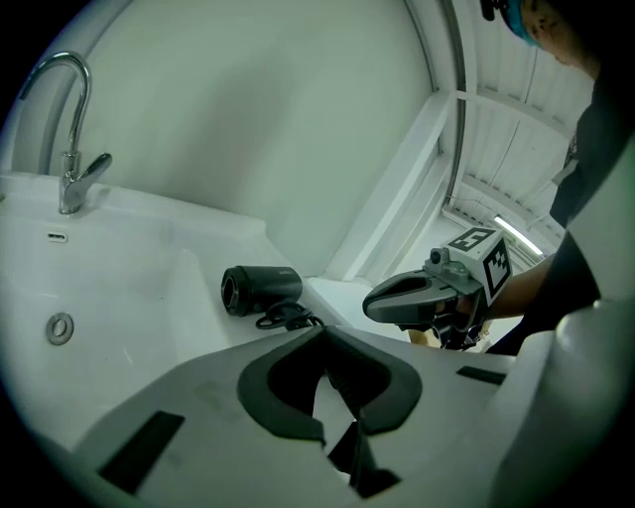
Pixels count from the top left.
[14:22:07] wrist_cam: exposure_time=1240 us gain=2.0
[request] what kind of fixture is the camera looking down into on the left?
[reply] A white sink basin
[request] What is the distance between the dryer @ (260, 289) and the spot at pixel (447, 212), measured point to point? [mm]
[reply] approx. 4253 mm
[request] In terms of depth, which comes first from the camera: the dryer @ (260, 289) or the spot at pixel (299, 209)?
[reply] the dryer @ (260, 289)
[request] Depth of the spot at pixel (447, 212) from the viewer? [mm]
[reply] approx. 2859 mm
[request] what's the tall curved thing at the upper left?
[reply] It's a chrome faucet with a gooseneck spout.
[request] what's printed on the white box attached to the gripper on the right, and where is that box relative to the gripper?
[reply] The white box has black-and-white square markers on it and sits on top of the gripper, toward the arm side.
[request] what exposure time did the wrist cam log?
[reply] 1240 us
